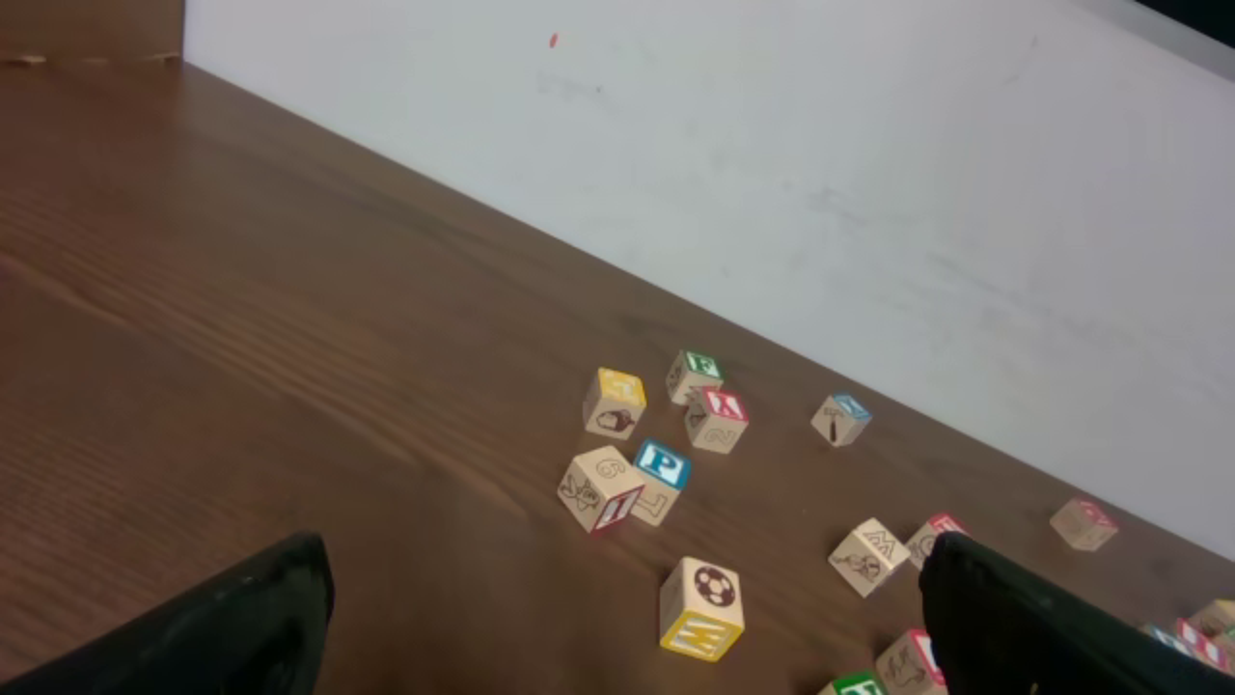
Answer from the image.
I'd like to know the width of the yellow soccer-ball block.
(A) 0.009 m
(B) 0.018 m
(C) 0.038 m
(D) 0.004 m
C
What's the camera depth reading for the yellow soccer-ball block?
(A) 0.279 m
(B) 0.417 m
A
